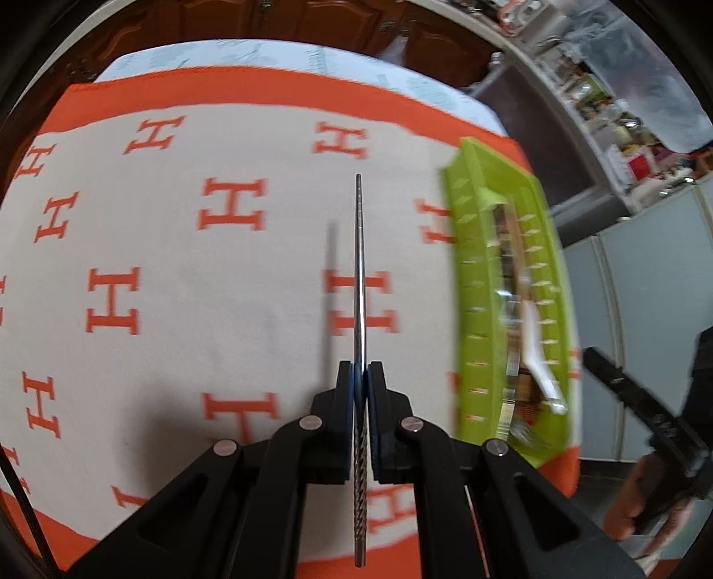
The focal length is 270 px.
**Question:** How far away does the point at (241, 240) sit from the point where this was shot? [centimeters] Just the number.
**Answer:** 17.0

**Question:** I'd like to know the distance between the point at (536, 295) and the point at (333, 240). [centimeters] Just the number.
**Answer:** 21.7

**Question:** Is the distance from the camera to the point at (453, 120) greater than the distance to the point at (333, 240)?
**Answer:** yes

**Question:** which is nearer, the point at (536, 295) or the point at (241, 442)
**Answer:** point at (241, 442)

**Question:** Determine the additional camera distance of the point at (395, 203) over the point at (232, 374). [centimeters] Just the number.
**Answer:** 7.2

